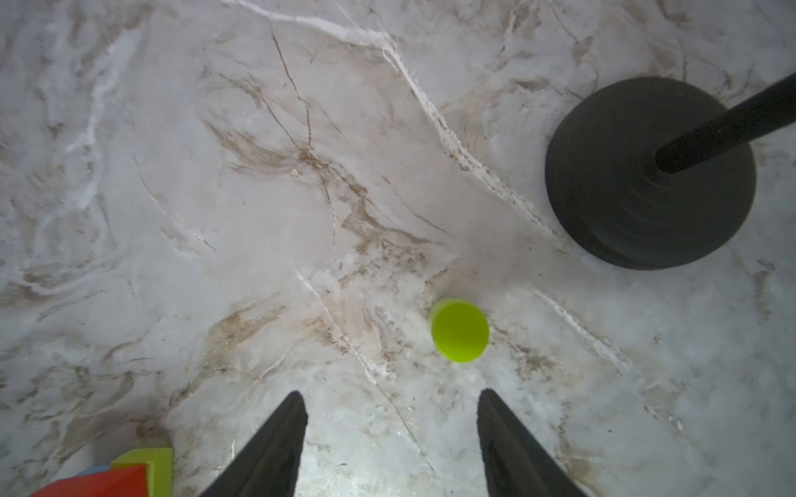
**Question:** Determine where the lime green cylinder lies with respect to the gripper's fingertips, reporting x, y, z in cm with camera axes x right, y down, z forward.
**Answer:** (3.6, -0.9, 5.1)

